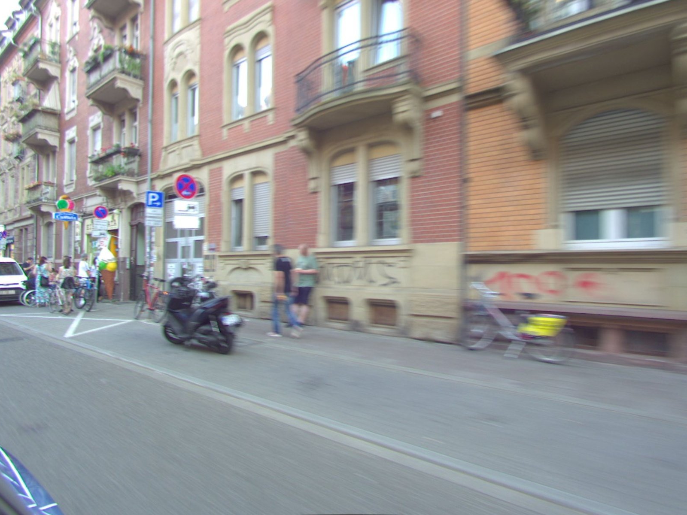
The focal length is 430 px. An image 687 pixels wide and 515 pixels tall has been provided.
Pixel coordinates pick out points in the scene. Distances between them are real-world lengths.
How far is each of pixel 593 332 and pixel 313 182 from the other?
616cm

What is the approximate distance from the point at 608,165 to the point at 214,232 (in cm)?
1002

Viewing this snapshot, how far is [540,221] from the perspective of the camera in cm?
647

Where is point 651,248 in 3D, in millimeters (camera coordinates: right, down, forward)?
(4206, -123, 5758)

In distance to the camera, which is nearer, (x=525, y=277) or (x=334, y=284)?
(x=525, y=277)

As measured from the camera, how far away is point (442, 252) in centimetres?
755

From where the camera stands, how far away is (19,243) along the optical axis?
26.4 meters

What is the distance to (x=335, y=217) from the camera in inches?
378

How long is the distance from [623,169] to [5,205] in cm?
3547

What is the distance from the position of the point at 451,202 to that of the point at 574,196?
192cm

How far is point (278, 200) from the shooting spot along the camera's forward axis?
35.1 ft

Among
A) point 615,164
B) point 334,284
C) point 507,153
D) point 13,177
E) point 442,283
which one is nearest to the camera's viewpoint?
point 615,164

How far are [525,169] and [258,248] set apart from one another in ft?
23.5

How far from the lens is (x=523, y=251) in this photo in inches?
258

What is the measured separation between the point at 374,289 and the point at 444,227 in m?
1.87

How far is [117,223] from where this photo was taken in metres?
17.1

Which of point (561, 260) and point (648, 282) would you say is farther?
point (561, 260)

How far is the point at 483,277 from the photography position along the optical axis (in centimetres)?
706

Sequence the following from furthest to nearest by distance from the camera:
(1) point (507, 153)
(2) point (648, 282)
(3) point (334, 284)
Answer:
(3) point (334, 284) → (1) point (507, 153) → (2) point (648, 282)

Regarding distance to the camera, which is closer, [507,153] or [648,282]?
[648,282]

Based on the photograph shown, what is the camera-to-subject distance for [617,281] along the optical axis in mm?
5832

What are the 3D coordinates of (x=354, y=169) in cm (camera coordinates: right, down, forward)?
(23, -185, 923)

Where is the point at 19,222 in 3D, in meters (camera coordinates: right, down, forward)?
(-19.41, -2.07, 26.10)
